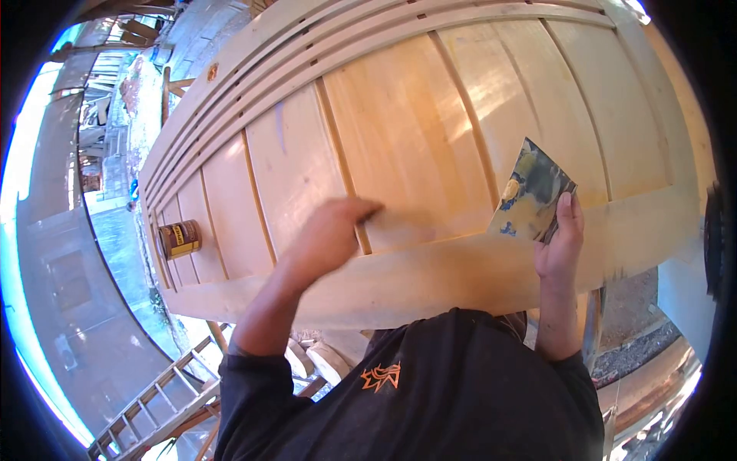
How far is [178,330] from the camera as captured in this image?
12.177 ft

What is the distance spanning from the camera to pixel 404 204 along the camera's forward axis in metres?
0.35

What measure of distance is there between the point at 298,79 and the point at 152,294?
5.78 m

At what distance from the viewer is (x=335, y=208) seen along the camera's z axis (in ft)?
0.86

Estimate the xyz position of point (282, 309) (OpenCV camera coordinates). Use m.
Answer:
(-0.088, 0.076, 0.243)

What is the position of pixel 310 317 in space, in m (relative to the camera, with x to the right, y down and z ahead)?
(-0.105, 0.159, 0.458)

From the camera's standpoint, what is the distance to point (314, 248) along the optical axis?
0.24m

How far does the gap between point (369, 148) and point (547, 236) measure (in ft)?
0.95

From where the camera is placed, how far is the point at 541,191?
0.690ft

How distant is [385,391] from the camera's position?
0.20 m

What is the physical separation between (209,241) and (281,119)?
416 millimetres

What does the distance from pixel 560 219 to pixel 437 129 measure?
208mm

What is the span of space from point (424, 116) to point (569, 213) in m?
0.24

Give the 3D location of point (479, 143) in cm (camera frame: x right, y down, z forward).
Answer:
(16.7, -13.8, 28.7)

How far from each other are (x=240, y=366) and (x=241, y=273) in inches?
13.61

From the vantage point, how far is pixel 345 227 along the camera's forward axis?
0.836 feet

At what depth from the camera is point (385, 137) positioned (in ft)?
1.11

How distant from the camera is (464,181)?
0.31m
